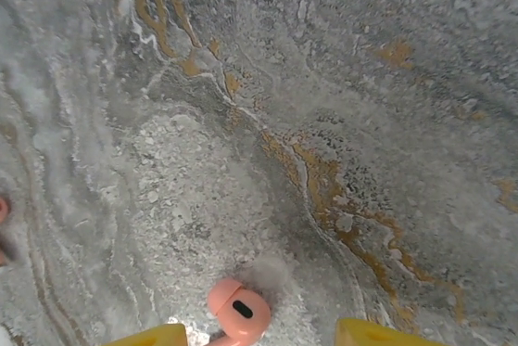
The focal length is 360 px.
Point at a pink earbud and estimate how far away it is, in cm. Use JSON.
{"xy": [237, 316], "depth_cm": 10.8}
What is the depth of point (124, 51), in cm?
12.1
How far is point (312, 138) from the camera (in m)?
0.11
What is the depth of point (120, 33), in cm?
12.1
